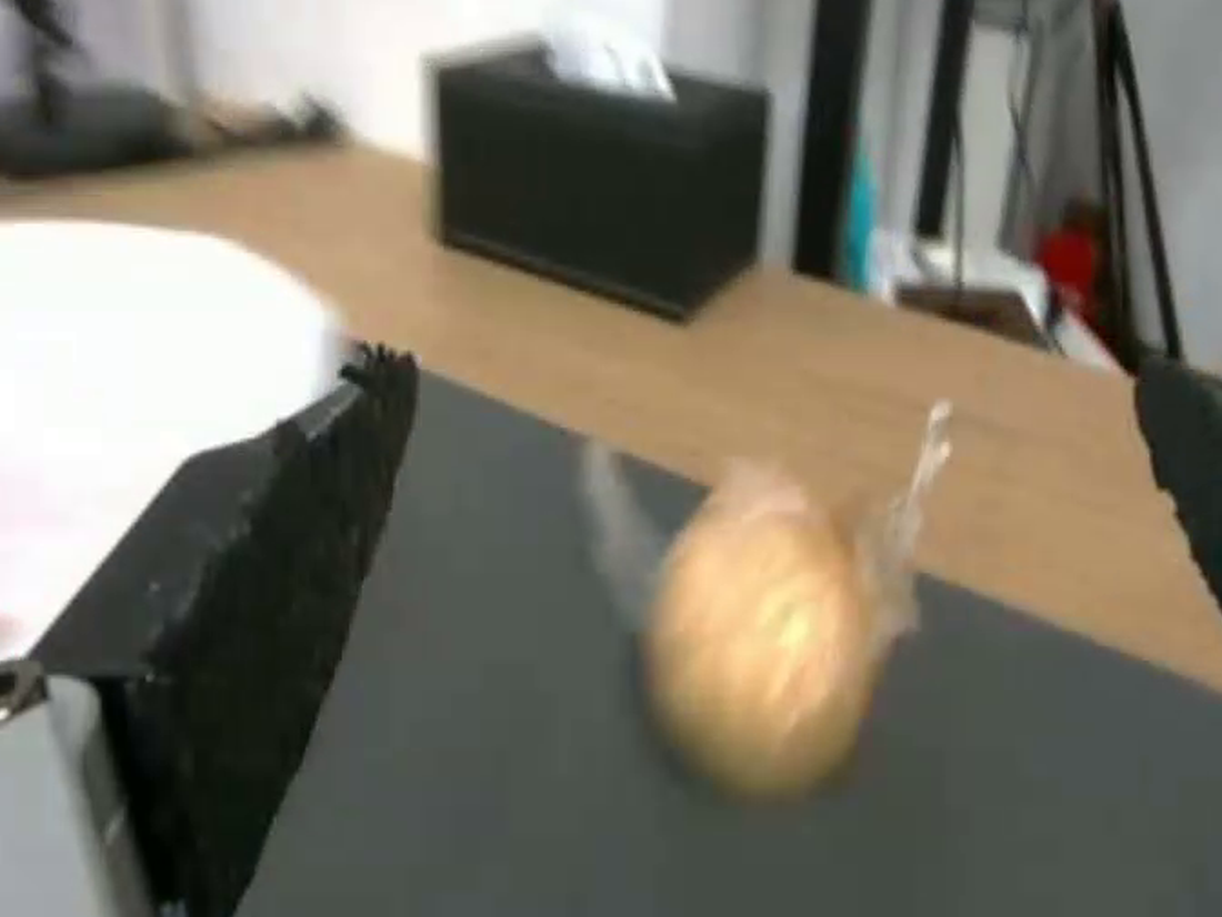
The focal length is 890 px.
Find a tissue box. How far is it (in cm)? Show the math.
Position in the image: (595, 182)
Edge pixels: (434, 147), (761, 212)
Span in the image = sqrt((761 - 434)**2 + (212 - 147)**2) = 333 px
Real span ~ 22.6 cm
Depth = focal length * real span / span in the image = 890 * 22.6 / 333 = 60.4 cm
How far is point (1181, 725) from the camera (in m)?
0.32
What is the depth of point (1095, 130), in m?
2.52
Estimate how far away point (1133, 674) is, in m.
0.34
